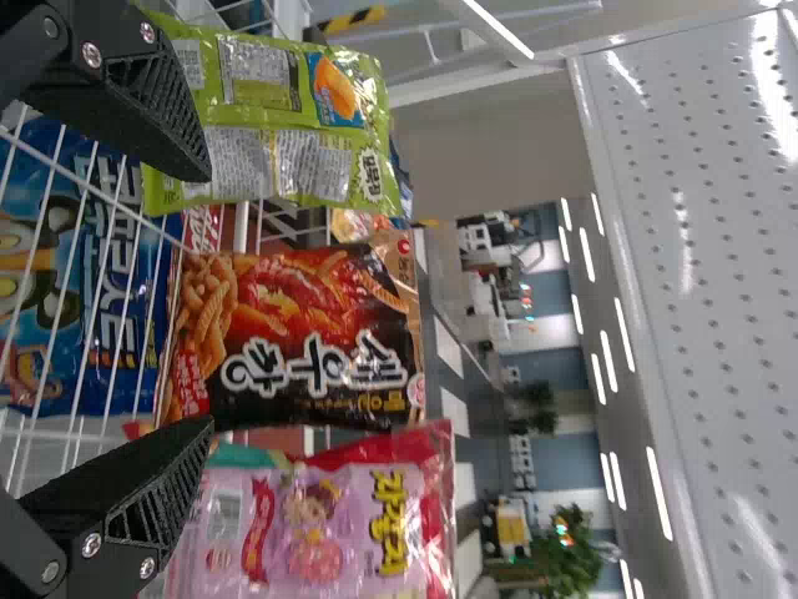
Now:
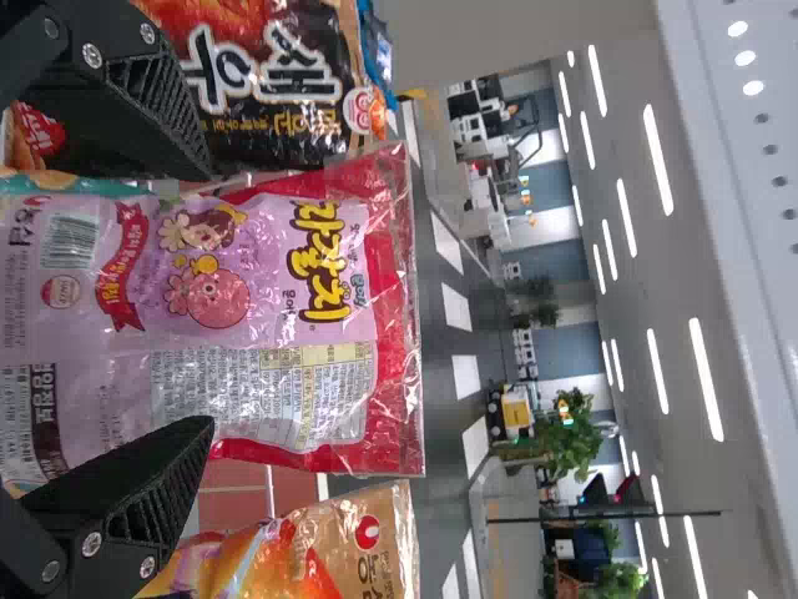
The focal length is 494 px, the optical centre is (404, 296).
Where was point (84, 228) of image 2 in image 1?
[233, 503]
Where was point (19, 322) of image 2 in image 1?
[188, 584]
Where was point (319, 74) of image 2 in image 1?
[392, 366]
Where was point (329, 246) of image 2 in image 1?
[397, 513]
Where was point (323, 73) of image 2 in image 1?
[395, 365]
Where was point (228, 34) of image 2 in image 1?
[332, 340]
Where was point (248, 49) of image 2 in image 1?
[345, 350]
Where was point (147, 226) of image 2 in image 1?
[273, 499]
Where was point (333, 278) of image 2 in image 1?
[399, 540]
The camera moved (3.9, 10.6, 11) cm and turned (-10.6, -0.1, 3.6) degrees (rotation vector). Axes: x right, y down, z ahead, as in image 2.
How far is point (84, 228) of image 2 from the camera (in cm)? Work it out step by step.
Same point in image 1: (233, 503)
Lens distortion: small
Corrected for the turn = (233, 503) rotated by (10.6, 0.1, -3.6) degrees = (254, 412)
Shift in y = 412 - 228 = 184 px
Pixels from centre = 412 - 296 = 116 px
Depth = (focal length × move down - pixels from centre × move ahead) / shift = (494 × 10.6 - 116 × 11) / 184 = (5236.4 - 1276) / 184 = 3960.4 / 184 = 21.5 cm
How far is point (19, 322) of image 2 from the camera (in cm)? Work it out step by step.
Same point in image 1: (188, 584)
Lens distortion: small
Corrected for the turn = (188, 584) rotated by (10.6, 0.1, -3.6) degrees = (221, 484)
Shift in x = 221 - 19 = 202 px
Pixels from centre = 221 - 404 = -183 px
Depth = (focal length × move right - pixels from centre × move ahead) / shift = (494 × 3.9 - (-183) × 11) / 202 = (1926.6 - (-2013)) / 202 = 3939.6 / 202 = 19.5 cm
